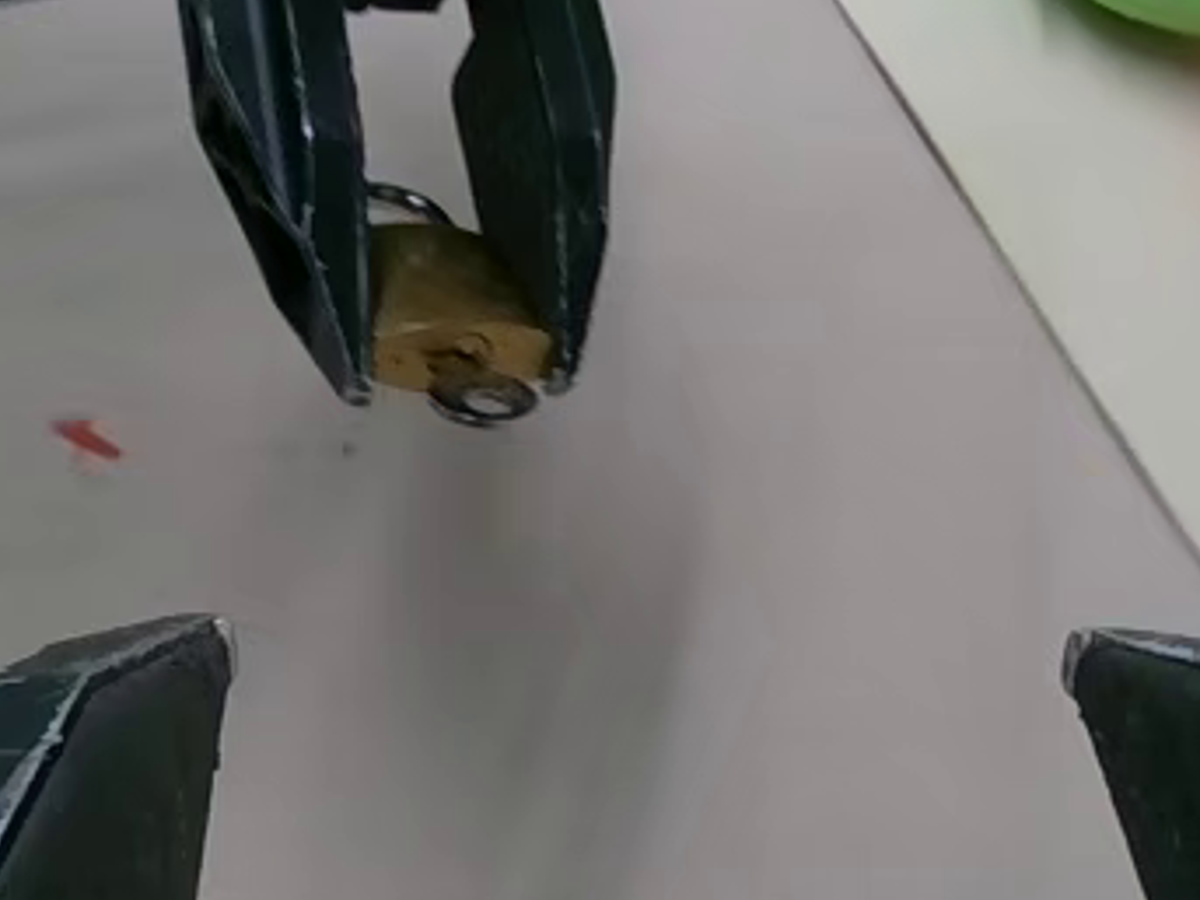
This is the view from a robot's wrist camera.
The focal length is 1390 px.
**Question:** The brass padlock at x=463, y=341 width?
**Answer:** approximately 0.02m

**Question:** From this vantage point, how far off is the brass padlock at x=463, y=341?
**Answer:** approximately 0.16m

